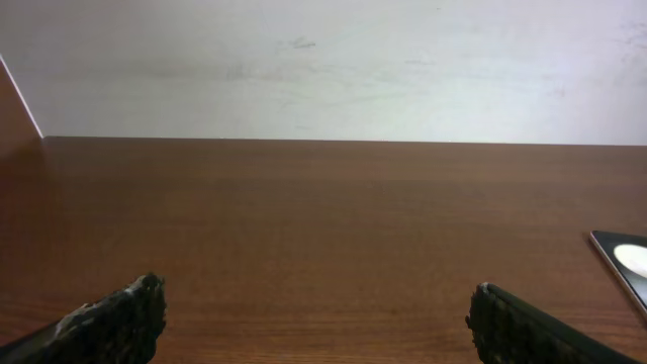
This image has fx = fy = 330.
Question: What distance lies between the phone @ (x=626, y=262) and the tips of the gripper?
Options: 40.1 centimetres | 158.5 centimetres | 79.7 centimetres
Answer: 40.1 centimetres

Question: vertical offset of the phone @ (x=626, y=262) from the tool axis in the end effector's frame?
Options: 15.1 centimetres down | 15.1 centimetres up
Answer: 15.1 centimetres down

